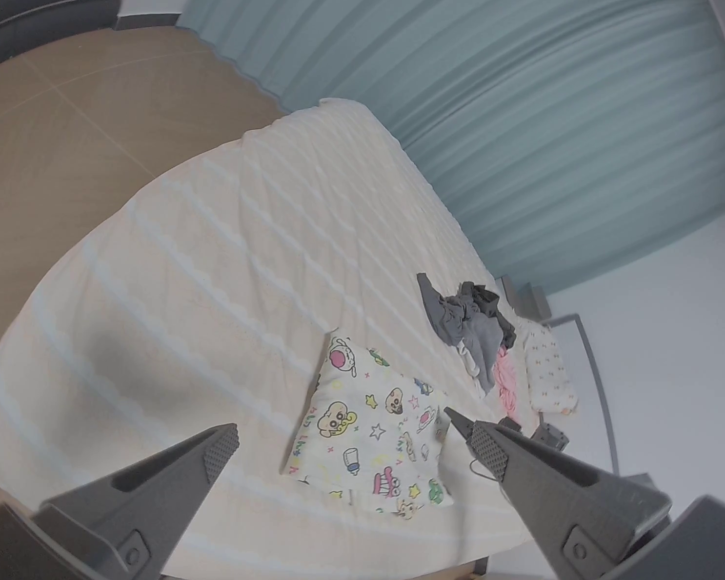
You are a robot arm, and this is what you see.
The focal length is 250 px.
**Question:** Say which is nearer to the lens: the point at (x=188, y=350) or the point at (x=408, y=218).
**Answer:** The point at (x=188, y=350), it seems.

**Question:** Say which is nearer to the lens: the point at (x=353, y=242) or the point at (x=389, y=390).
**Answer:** The point at (x=389, y=390), it seems.

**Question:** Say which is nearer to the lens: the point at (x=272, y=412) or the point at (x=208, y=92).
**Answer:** The point at (x=272, y=412), it seems.

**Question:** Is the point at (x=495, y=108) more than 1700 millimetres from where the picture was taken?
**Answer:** nope

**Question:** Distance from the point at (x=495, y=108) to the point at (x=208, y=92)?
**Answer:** It comes to 1478 millimetres.

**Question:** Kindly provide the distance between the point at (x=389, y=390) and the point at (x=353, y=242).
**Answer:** It's about 302 millimetres.

